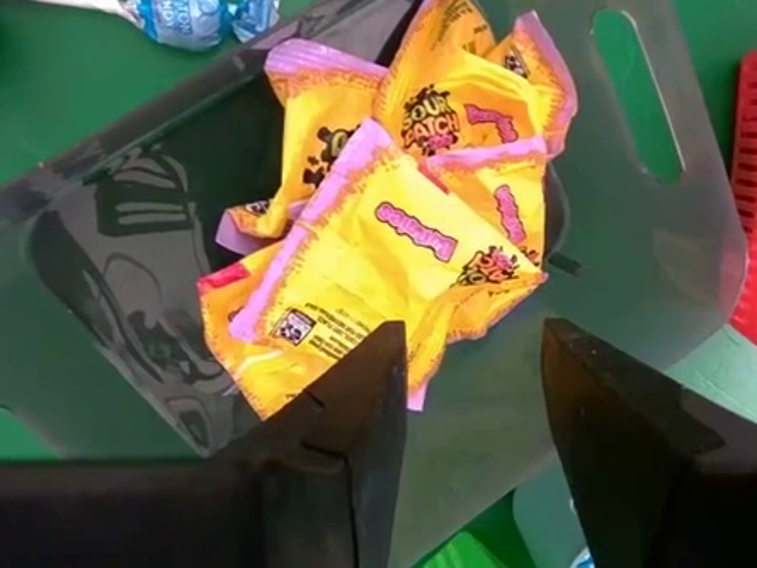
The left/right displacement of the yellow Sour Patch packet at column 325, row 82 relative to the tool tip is 0.038 m to the left.
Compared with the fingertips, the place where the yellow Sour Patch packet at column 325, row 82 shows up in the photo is higher.
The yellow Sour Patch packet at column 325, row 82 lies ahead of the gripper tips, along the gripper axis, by 0.079 m.
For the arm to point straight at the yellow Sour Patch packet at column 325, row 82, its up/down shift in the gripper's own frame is 0.047 m up.
